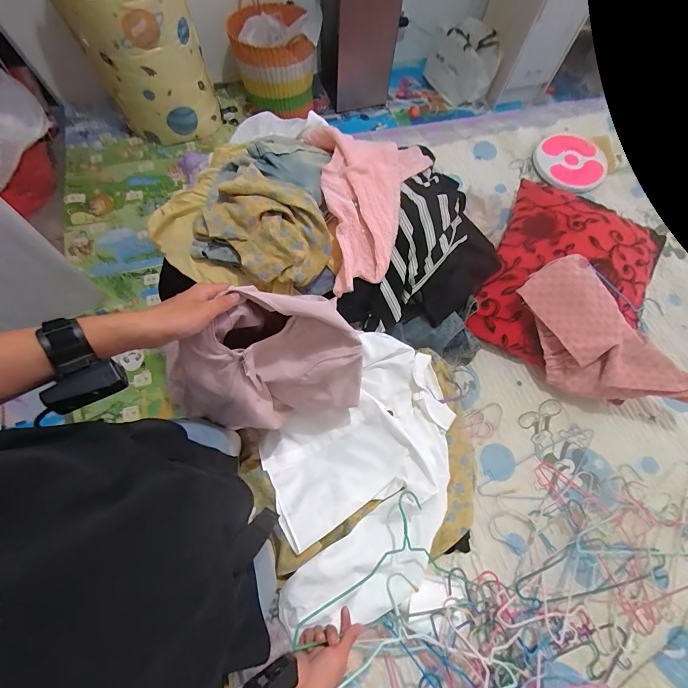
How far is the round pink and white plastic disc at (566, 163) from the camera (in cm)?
125.9
